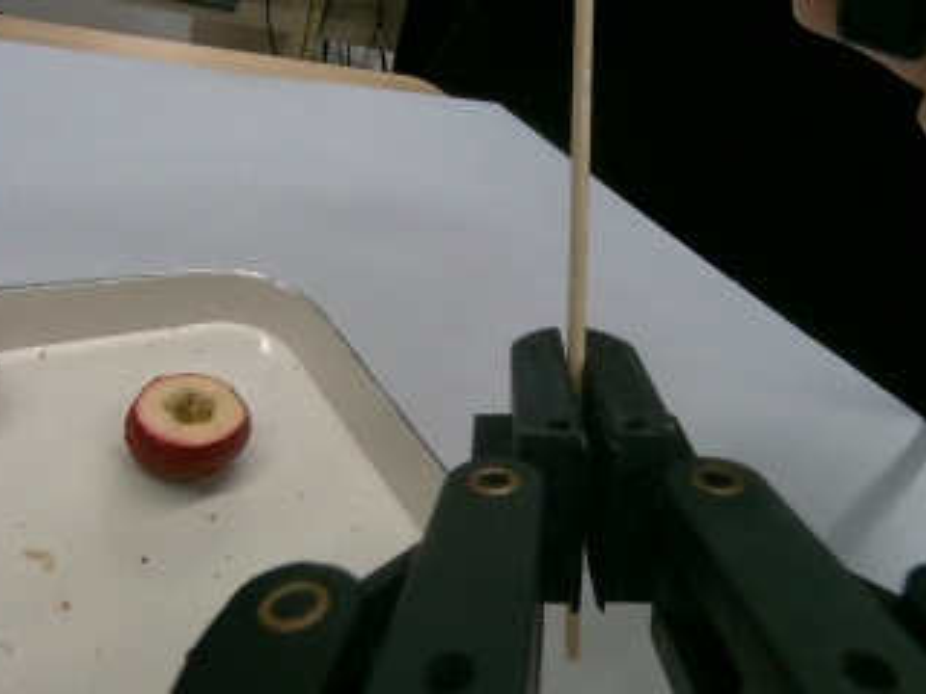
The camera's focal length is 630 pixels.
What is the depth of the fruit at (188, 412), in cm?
17.1
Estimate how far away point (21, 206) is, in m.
0.228
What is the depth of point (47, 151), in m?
0.261
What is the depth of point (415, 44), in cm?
123.7
